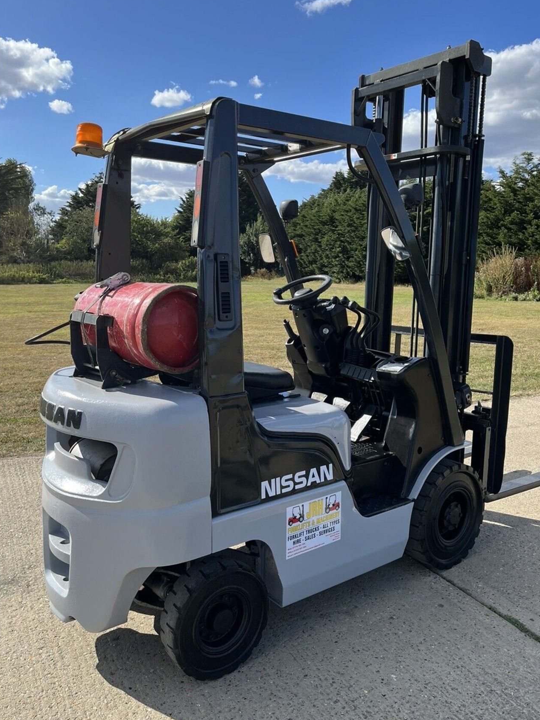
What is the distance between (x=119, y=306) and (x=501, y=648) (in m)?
2.34

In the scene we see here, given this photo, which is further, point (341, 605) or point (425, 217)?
point (425, 217)

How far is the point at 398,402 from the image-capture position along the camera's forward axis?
3506mm

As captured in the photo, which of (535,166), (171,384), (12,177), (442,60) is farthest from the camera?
(12,177)

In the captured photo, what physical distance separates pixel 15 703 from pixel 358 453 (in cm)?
202

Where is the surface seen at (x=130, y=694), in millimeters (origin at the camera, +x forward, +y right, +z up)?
(2590, -578, -1384)

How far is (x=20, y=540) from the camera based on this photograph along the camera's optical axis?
3.89 metres

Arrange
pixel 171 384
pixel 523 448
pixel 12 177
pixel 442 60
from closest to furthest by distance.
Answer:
pixel 171 384, pixel 442 60, pixel 523 448, pixel 12 177

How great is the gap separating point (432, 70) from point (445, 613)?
3145 millimetres

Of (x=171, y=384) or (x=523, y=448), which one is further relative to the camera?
(x=523, y=448)

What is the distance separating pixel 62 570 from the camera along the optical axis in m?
2.86

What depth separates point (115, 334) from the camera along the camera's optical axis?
8.59ft

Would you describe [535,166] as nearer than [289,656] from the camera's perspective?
No

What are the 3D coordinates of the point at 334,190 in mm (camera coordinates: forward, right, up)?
(43301, 4509, 11929)

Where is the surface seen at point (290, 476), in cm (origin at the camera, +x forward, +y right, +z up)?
(282, 9, -53)

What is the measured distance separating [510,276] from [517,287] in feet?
1.69

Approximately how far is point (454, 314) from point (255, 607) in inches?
88.0

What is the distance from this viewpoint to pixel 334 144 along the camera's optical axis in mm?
3004

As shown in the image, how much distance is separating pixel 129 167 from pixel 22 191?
55.8 metres

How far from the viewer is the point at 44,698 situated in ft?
8.38

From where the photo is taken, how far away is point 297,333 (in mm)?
4226

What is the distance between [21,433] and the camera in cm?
619

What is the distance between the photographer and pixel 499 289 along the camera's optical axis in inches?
879
